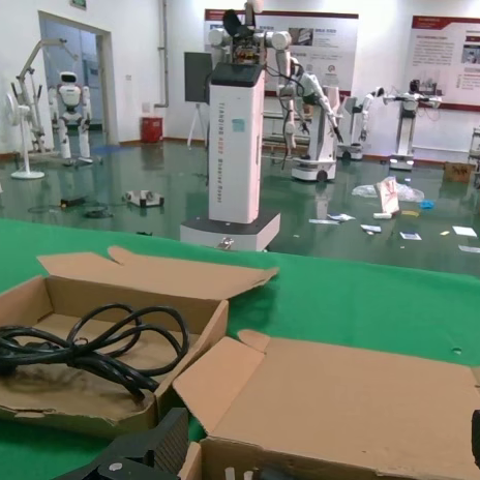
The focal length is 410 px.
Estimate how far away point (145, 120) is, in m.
6.693
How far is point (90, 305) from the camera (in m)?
0.520
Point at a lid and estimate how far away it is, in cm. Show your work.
Pixel: (159, 279)
Endpoints: (39, 257), (258, 286)
Size in the image = √((258 − 39)² + (286 − 257)²) = 221 px
True size ≈ 31.0 cm
Depth = focal length × true size ÷ size in the image = 410 × 31.0 ÷ 221 = 57.5 cm
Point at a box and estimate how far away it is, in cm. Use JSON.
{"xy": [56, 395], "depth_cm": 38.8}
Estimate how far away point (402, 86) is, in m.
6.460
